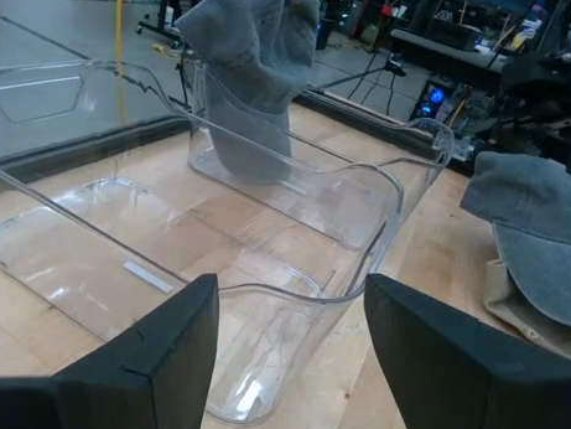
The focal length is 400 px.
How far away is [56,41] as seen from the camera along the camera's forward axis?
9.878ft

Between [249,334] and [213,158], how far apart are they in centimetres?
21.7

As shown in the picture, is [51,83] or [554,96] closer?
[51,83]

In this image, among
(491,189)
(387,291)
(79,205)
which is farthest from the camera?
(491,189)

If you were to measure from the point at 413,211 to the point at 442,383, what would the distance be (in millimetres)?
450

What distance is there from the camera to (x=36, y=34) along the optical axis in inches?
123.56

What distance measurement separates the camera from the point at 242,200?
410 millimetres

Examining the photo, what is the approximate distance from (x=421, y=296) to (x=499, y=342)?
0.022 meters

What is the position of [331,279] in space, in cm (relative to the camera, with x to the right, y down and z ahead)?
(3.8, 5.5, 34.5)

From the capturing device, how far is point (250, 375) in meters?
0.241

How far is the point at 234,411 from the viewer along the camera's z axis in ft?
0.718

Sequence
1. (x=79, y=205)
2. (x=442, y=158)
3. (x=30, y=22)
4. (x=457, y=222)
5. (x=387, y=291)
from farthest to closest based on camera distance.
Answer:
(x=30, y=22) → (x=442, y=158) → (x=457, y=222) → (x=79, y=205) → (x=387, y=291)

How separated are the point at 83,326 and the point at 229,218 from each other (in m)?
0.172

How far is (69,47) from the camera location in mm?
2921

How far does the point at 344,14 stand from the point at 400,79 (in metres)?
2.719

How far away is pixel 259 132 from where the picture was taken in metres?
0.382

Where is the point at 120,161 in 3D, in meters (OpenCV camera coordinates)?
(-0.170, -0.054, 0.400)

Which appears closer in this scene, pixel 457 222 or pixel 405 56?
pixel 457 222

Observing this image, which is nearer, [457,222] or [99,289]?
[99,289]

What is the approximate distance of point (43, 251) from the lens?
268 millimetres

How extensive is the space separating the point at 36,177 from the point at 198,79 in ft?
0.567

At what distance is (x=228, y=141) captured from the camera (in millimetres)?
399

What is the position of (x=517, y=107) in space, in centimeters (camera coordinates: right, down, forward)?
(27.7, -12.9, 50.6)
